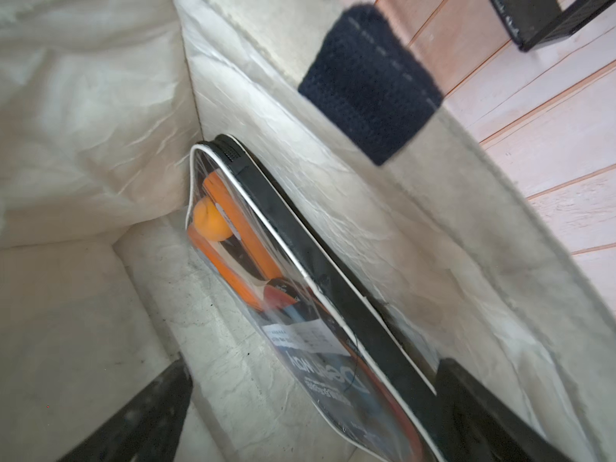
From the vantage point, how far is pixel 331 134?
3.66 inches

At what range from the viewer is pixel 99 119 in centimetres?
11.0

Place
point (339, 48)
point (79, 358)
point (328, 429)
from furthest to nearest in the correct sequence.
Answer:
point (328, 429)
point (79, 358)
point (339, 48)

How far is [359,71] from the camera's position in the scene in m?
0.074

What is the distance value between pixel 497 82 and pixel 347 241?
0.254 m

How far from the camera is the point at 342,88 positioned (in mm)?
79

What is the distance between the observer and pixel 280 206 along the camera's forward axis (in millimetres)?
140

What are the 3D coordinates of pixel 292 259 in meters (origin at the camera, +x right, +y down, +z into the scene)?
(-0.008, 0.014, 0.136)

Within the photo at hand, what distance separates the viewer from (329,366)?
17.3 centimetres

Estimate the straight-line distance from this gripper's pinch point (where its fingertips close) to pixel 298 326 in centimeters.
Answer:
7.8

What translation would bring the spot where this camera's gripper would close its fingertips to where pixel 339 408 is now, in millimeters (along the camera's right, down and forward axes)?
(21, 83, 112)

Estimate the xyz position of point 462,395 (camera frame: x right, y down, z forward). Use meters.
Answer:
(0.050, 0.049, 0.082)

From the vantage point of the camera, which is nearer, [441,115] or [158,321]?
[441,115]

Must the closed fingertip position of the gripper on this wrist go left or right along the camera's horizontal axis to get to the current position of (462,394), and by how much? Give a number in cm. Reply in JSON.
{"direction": "right", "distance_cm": 4.5}

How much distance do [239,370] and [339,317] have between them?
0.543ft

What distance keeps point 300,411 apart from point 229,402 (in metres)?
0.073

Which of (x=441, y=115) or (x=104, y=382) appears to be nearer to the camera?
(x=441, y=115)

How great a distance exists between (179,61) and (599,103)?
1.056ft

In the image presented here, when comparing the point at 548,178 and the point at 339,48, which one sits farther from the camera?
the point at 548,178

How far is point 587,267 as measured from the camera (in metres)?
0.267

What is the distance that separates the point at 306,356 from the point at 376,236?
0.385ft

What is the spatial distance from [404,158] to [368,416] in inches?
6.42

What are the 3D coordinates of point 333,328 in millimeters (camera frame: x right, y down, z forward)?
(14, 49, 141)

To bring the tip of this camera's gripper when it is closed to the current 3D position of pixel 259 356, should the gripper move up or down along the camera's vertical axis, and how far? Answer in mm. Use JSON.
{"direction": "down", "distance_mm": 67}

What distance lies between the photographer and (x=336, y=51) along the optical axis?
73mm

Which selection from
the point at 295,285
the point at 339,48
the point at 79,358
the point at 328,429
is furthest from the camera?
the point at 328,429

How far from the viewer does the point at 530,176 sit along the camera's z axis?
0.272 metres
